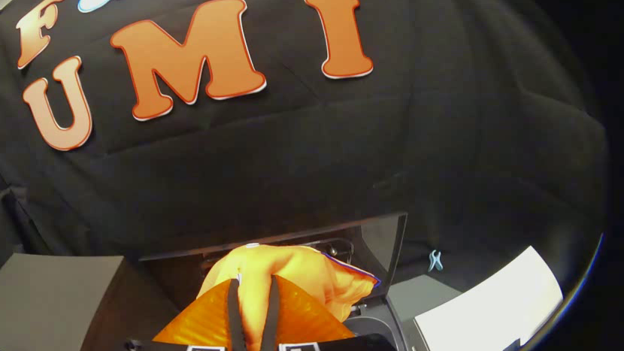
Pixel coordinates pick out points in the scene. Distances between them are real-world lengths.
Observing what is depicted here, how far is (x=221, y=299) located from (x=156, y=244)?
0.803m

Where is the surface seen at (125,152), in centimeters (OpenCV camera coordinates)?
(-52.5, -7.8, 54.1)

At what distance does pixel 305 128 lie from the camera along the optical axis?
67.9 cm

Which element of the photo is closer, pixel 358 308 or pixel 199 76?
pixel 358 308

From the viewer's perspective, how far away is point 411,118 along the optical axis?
0.775 meters

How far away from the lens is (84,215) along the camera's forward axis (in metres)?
0.572

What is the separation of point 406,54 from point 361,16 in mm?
206

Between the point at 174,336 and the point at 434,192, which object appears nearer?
the point at 174,336

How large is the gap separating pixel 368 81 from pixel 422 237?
33.97 inches

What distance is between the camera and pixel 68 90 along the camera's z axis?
38.2 centimetres

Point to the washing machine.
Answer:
(395, 246)

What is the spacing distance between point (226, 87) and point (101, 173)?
0.499 meters

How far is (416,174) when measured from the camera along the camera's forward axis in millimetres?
885

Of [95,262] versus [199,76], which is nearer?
[95,262]

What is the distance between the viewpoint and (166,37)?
0.439m

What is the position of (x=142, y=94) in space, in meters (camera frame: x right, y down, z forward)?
(-0.432, -0.255, 0.488)

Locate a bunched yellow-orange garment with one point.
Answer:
(304, 276)

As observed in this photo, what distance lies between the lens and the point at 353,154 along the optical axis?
763 mm

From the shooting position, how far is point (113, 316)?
17.7 centimetres
